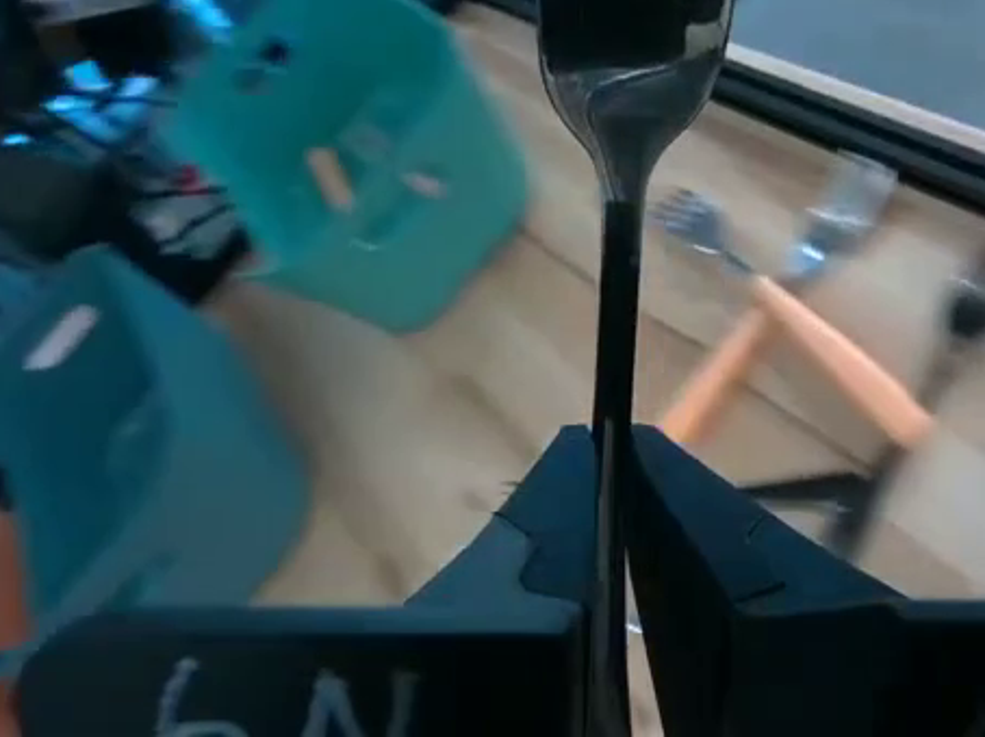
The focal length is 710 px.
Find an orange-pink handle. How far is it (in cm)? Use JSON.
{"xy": [871, 386], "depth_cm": 30.7}
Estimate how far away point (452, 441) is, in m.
0.433
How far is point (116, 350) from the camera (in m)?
0.562
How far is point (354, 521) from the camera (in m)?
0.445
